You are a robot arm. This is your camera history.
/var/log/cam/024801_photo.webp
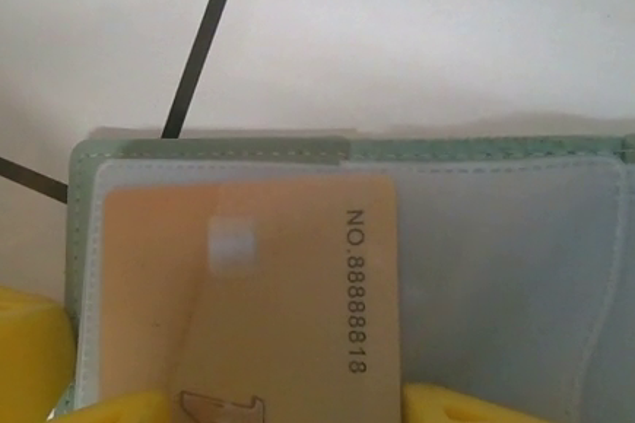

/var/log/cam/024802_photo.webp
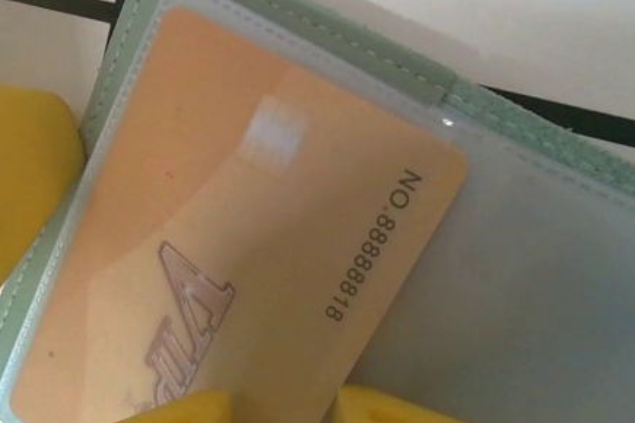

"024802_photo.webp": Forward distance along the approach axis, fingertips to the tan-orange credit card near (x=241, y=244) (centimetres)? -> 1.0
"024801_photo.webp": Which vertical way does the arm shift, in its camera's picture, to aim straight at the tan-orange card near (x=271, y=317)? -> up
